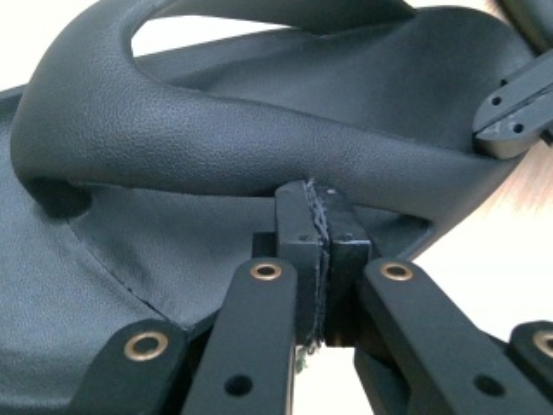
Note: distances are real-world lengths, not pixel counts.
distance from the spot at column 320, row 85 to the spot at column 83, row 303: 5.2 inches
distance from the spot at column 351, row 114 to the spot at column 368, row 170: 3.1 inches
distance from the spot at column 71, row 57 to the spot at column 11, row 274: 2.6 inches
lens-to-spot at column 37, row 236 distance: 4.4 inches
the spot at column 71, row 57 or the spot at column 320, row 85 nearer camera: The spot at column 71, row 57
